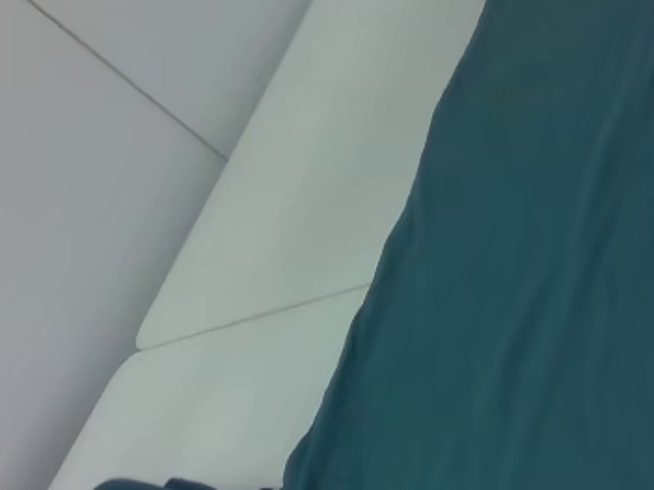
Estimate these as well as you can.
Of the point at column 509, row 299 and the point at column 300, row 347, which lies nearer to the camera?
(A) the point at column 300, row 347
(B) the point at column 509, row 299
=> B
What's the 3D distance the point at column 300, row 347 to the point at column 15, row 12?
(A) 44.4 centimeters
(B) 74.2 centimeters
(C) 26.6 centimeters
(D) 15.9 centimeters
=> A
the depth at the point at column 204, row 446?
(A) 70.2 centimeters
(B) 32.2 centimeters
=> A
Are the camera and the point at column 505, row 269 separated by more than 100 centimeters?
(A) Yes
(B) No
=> B
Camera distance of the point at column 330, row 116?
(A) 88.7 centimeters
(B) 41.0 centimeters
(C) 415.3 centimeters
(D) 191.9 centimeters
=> A
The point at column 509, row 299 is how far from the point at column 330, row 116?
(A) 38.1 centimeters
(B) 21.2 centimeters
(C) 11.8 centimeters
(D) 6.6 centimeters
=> A
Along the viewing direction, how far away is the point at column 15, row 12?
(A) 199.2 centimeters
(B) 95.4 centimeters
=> B
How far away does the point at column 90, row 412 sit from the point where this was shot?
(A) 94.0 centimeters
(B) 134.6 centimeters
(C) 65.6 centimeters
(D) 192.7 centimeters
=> A
